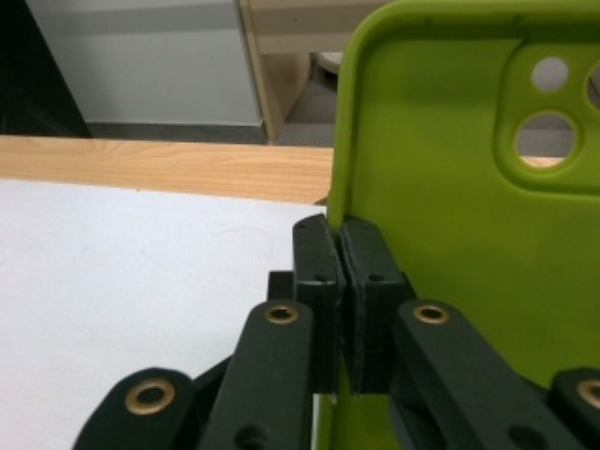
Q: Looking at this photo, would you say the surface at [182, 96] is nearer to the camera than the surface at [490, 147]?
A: no
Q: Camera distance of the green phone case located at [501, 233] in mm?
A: 104
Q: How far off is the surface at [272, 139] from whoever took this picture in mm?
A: 1508
